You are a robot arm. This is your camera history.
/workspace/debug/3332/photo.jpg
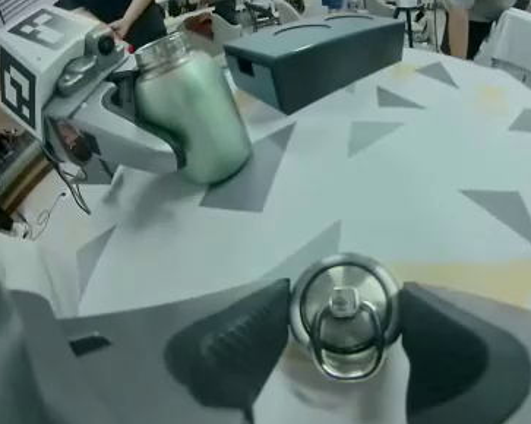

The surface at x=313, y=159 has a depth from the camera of 19 cm.
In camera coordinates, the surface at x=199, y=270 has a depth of 17 cm.
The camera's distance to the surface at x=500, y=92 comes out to 16 cm.
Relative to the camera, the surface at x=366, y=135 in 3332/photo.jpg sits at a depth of 19 cm.
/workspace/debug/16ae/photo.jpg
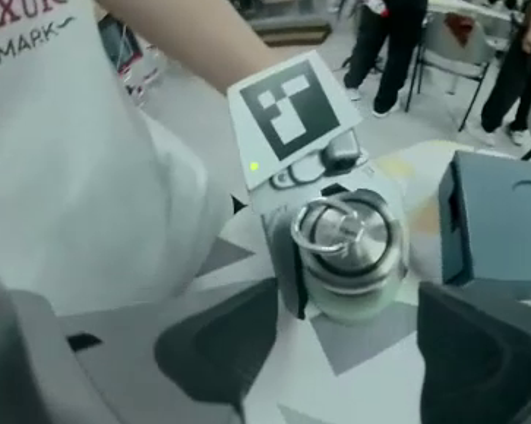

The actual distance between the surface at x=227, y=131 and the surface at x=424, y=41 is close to 159 cm.
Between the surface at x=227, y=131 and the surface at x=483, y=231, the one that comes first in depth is the surface at x=483, y=231.
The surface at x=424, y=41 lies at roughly 80 cm from the camera.
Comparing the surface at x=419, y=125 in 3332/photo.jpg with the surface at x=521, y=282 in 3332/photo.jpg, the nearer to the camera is the surface at x=521, y=282 in 3332/photo.jpg.
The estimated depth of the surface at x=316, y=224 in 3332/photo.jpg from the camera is 15 cm.
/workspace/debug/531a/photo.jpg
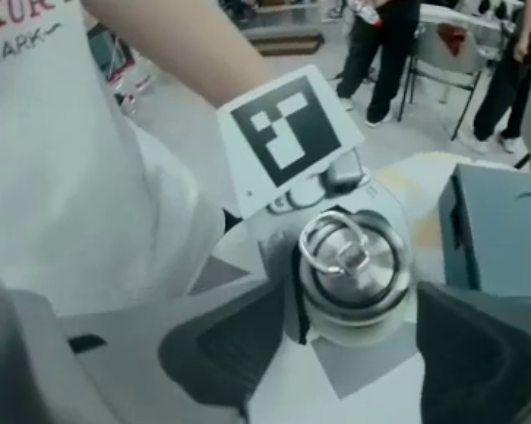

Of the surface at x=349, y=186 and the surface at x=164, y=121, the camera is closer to the surface at x=349, y=186.
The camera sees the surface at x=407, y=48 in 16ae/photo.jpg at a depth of 86 cm.
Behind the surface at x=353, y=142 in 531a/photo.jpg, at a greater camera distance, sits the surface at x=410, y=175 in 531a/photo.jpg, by 14 cm.
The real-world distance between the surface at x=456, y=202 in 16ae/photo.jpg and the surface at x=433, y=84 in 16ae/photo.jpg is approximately 209 cm.
